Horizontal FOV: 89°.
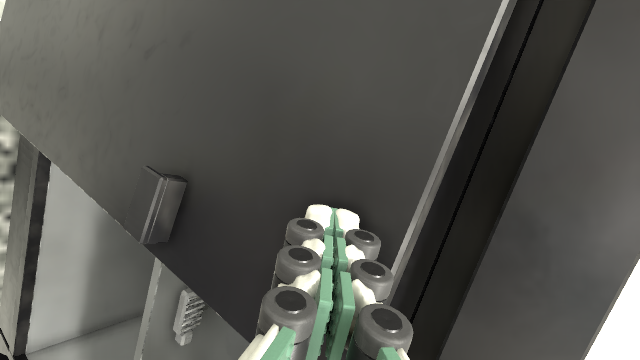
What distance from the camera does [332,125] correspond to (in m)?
0.180

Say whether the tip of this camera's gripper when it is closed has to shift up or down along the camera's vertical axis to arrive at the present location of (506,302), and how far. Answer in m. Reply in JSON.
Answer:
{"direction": "down", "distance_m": 0.029}

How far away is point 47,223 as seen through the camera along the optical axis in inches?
26.30

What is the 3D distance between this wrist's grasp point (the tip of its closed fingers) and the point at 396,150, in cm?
5.6

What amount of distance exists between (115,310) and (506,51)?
1.021 metres

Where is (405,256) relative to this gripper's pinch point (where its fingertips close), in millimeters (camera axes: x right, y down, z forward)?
(37, 8, 12)

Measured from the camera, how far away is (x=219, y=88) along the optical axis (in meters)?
0.232

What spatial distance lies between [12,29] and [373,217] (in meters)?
0.631

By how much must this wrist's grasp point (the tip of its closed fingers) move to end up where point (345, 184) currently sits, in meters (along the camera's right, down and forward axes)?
(0.009, -0.026, 0.025)

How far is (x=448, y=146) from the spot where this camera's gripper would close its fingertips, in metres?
0.070

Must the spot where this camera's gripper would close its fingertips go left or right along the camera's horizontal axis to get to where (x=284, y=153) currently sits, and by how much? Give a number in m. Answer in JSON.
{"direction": "left", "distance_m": 0.025}

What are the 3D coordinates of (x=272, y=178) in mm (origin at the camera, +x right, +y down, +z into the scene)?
(-29, -1, 198)

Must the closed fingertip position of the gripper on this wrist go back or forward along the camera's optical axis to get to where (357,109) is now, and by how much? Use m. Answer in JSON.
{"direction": "forward", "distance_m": 0.026}

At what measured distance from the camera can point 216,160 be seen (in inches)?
8.90

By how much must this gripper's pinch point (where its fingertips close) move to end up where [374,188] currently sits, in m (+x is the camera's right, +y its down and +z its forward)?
(0.023, -0.024, 0.016)

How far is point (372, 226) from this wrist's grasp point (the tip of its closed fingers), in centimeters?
2.7

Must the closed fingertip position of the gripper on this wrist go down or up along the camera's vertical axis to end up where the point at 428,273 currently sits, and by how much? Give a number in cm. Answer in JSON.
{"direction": "down", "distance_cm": 3.3}

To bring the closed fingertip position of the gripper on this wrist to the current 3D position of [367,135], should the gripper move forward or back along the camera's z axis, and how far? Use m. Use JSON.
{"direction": "forward", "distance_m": 0.021}

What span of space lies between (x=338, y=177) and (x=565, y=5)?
0.151 m

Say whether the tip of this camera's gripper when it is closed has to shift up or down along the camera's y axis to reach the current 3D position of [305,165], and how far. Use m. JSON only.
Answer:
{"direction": "up", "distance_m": 0.037}
